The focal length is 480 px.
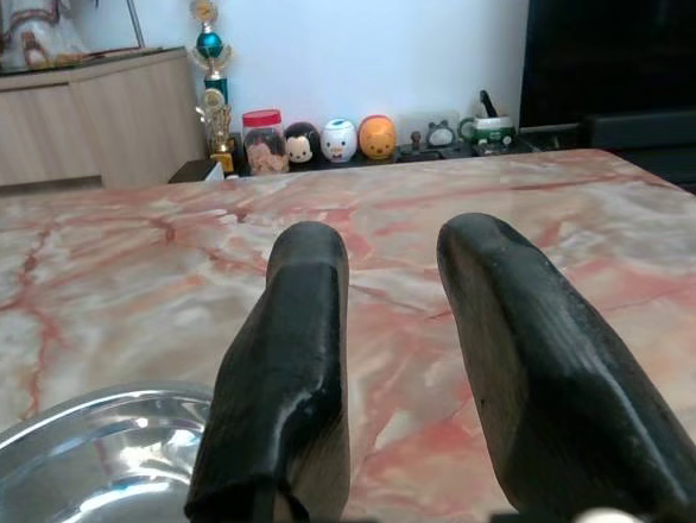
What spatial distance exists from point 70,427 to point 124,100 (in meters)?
0.836

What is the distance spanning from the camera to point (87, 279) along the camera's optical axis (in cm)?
46.3

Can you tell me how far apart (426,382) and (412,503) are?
83 mm

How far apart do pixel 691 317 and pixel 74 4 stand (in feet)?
4.761

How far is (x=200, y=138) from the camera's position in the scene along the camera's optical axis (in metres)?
1.293

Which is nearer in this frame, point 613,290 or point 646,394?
point 646,394

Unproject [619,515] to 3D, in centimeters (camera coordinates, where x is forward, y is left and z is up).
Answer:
(5.7, -3.3, -3.1)

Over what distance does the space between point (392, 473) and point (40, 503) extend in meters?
0.167

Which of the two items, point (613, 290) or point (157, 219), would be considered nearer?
point (613, 290)

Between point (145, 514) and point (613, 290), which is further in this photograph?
point (613, 290)

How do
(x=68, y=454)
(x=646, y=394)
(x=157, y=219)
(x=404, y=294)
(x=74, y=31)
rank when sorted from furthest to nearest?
1. (x=74, y=31)
2. (x=157, y=219)
3. (x=404, y=294)
4. (x=68, y=454)
5. (x=646, y=394)

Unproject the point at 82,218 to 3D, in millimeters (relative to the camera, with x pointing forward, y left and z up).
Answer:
(628, 353, 58)

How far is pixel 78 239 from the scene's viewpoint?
560 mm

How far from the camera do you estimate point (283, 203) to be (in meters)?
0.607

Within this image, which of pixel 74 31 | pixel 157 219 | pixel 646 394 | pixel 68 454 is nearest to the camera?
pixel 646 394

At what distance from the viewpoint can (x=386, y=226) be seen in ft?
1.679

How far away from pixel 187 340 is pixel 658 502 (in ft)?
1.109

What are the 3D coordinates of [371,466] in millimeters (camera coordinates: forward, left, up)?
(245, -12, -105)

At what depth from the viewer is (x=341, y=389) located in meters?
0.068

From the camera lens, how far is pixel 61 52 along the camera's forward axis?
1130 mm

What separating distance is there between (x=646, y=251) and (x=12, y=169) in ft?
3.131

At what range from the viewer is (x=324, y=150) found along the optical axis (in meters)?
1.317

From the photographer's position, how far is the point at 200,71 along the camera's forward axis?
128.0 cm
